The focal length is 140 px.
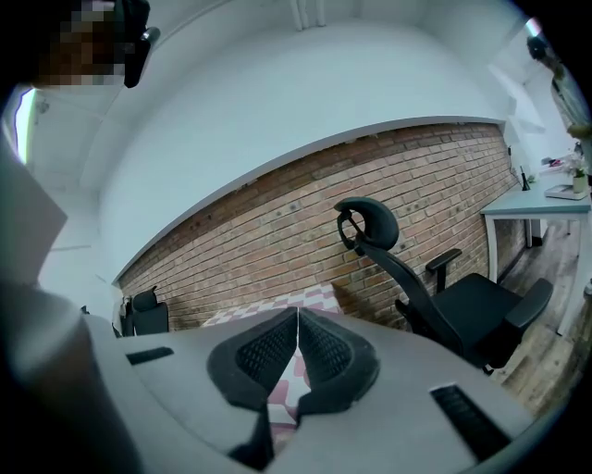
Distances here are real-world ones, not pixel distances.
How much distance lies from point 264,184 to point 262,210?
0.151 meters

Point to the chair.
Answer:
(479,304)

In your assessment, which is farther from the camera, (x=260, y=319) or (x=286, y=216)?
(x=286, y=216)

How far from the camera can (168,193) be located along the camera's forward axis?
730mm

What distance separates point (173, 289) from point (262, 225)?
3.376 ft

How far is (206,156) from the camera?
66.9 centimetres

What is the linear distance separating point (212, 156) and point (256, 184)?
0.310 meters

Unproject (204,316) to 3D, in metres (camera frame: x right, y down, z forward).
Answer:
(-0.717, 0.615, 0.892)

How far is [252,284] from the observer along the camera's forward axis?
31.83 inches

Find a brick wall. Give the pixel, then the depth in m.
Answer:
[278,222], 0.763 m

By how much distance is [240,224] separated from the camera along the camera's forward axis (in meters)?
0.799

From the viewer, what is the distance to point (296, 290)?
0.768m

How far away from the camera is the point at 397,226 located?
0.276m

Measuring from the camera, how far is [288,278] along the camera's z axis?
77.2 cm

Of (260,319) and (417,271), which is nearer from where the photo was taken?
(260,319)

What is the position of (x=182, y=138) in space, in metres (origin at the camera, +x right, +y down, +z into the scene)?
(-0.801, -0.694, 0.695)

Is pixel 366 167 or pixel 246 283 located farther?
pixel 246 283

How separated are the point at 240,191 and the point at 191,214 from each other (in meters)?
0.367

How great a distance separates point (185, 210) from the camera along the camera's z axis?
71.0cm
